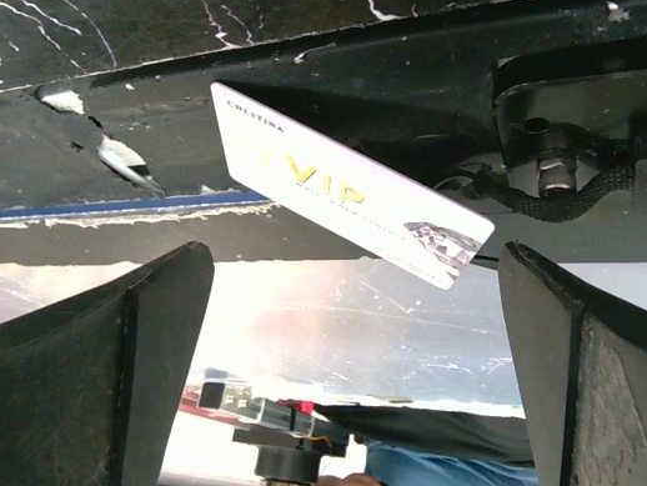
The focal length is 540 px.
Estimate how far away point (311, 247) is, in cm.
23.0
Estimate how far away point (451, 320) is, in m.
0.31
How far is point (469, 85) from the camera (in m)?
0.14
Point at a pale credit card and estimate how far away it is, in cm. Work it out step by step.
Pixel: (351, 195)
Edge pixels: (218, 125), (471, 257)
Size in pixels = sqrt((471 - 218)**2 + (257 - 125)**2) = 285 px
Physical size ~ 8.4 cm
Depth = focal length * physical size / size in pixels = 540 * 8.4 / 285 = 15.9 cm
